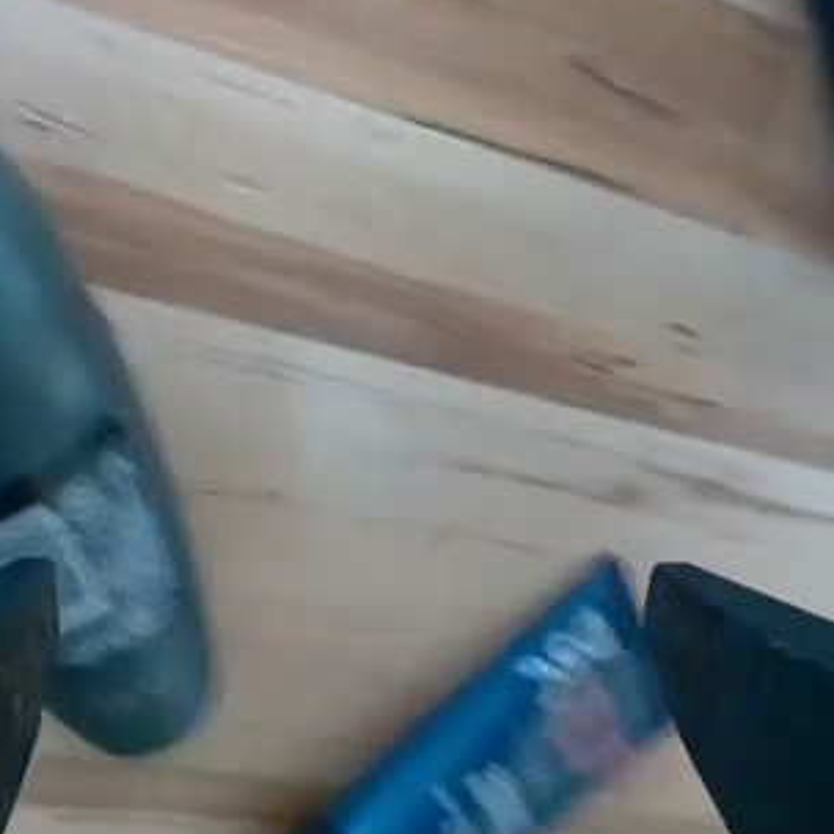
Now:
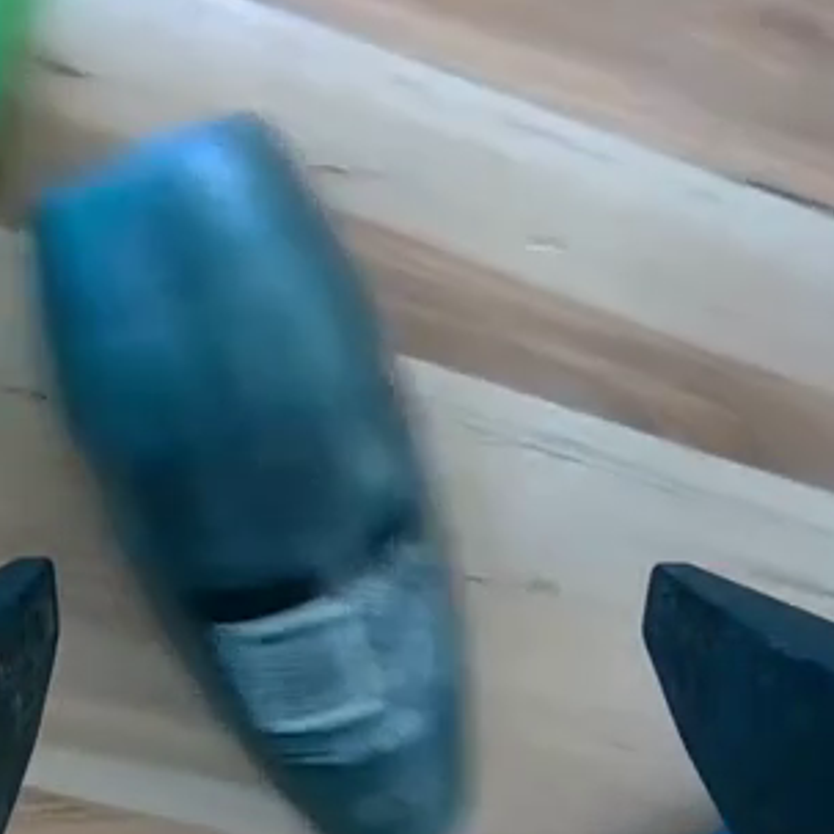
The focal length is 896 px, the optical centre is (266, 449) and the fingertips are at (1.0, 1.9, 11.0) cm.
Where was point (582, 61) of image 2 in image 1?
[263, 18]
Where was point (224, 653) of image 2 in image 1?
out of view
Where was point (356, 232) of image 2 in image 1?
[57, 179]
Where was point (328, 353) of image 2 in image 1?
[18, 287]
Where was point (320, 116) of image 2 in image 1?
[18, 74]
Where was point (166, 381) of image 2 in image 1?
out of view
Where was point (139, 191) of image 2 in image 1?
out of view
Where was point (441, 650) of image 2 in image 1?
[163, 553]
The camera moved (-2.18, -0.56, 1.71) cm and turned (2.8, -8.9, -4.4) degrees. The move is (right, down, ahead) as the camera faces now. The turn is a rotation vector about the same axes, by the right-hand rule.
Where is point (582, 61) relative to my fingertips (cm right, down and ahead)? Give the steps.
Match in image 1: (263, 18)
Lens distortion: small
Without the rotation = (263, 18) rotated by (-2.8, 8.9, 4.4) degrees = (433, 71)
Parallax in x = 433 - 582 = -149 px
Pixels from centre = 433 - 266 = 167 px
Depth = (focal length × move right - pixels from centre × move ahead) / parallax = (896 × (-2.18) - 167 × 1.71) / (-149) = (-1953.28 - 285.57) / (-149) = -2238.85 / (-149) = 15.0 cm
Right of the camera = (x - centre x) × depth / focal length = (582 - 266) × 15.0 / 896 = 5.3 cm
Down from the camera = (y - centre y) × depth / focal length = (61 - 449) × 15.0 / 896 = -6.5 cm
From the fingertips = (right, down, depth) - fingertips = (5.3, -6.5, 15.0) - (1.0, 1.9, 11.0) = (4.3, -8.4, 4.0) cm
Between the fingers? no
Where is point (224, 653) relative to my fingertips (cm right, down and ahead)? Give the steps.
Match in image 1: out of view, so can't triangulate
Depth by eye ≈ 12.4 cm
Right of the camera = (x - centre x) × depth / focal length = (224 - 266) × 12.4 / 896 = -0.6 cm
Down from the camera = (y - centre y) × depth / focal length = (653 - 449) × 12.4 / 896 = 2.8 cm
From the fingertips = (right, down, depth) - fingertips = (-0.6, 2.8, 12.4) - (1.0, 1.9, 11.0) = (-1.6, 0.9, 1.4) cm
Between the fingers? maybe
